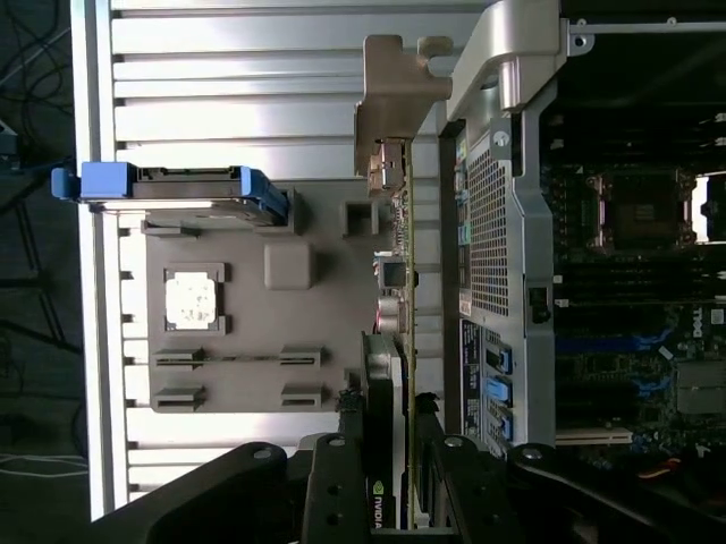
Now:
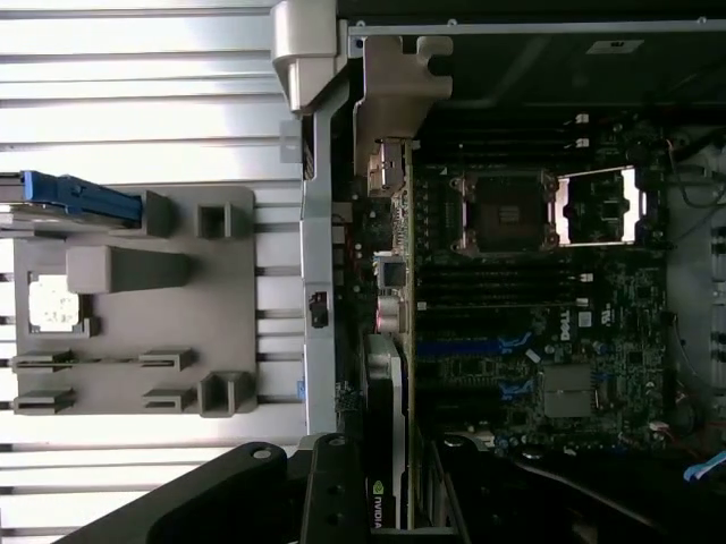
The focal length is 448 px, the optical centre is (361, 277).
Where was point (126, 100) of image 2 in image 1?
[257, 97]
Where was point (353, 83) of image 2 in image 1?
[560, 81]
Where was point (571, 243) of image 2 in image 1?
[709, 240]
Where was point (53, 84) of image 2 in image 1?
[184, 81]
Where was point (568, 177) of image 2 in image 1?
[708, 176]
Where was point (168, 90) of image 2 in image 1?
[299, 87]
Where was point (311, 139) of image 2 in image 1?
[518, 136]
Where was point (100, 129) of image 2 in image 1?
[230, 126]
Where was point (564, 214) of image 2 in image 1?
[702, 213]
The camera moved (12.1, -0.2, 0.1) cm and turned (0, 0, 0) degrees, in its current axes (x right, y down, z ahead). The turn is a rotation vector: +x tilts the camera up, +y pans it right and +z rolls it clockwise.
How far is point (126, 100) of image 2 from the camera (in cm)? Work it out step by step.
Same point in image 1: (257, 97)
Lens distortion: small
With the camera's turn undone = (257, 97) rotated by (0, 0, 0) degrees = (257, 97)
Shift in x = 257 - 126 = 131 px
Pixels from centre = 257 - 361 = -104 px
Depth = (focal length × move right - pixels from centre × move ahead) / shift = (448 × 12.1 - (-104) × 0.1) / 131 = (5420.8 - (-10.4)) / 131 = 5431.2 / 131 = 41.5 cm
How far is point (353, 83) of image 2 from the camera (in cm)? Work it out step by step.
Same point in image 1: (560, 81)
Lens distortion: small
With the camera's turn undone = (560, 81) rotated by (0, 0, 0) degrees = (560, 81)
Shift in x = 560 - 353 = 207 px
Pixels from centre = 560 - 361 = 199 px
Depth = (focal length × move right - pixels from centre × move ahead) / shift = (448 × 12.1 - 199 × 0.1) / 207 = (5420.8 - 19.9) / 207 = 5400.9 / 207 = 26.1 cm
